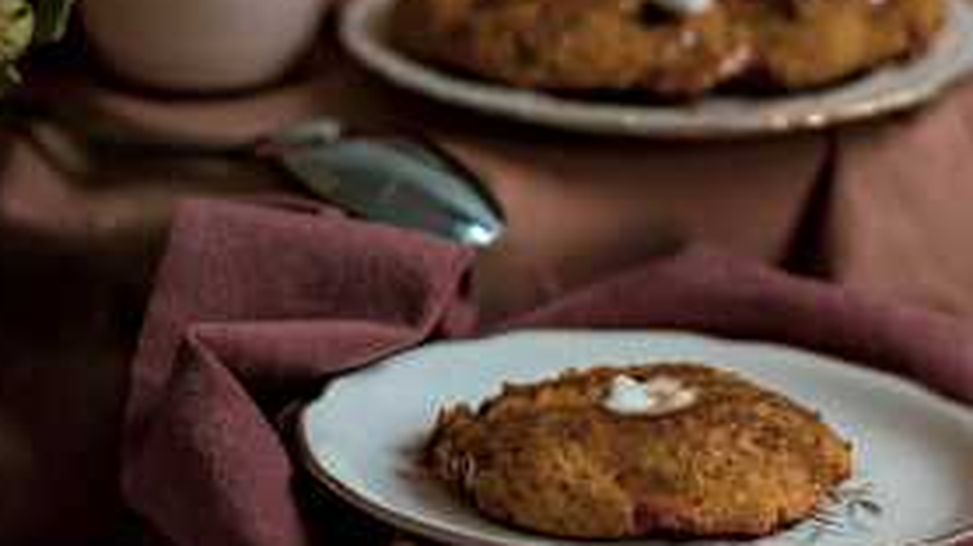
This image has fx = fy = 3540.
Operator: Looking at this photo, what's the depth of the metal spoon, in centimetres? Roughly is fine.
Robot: 96 centimeters
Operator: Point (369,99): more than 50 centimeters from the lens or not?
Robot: yes
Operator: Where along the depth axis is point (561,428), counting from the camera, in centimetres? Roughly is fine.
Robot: 81 centimeters
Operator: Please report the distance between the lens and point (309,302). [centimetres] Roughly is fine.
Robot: 90 centimeters
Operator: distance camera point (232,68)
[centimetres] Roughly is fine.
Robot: 103 centimeters
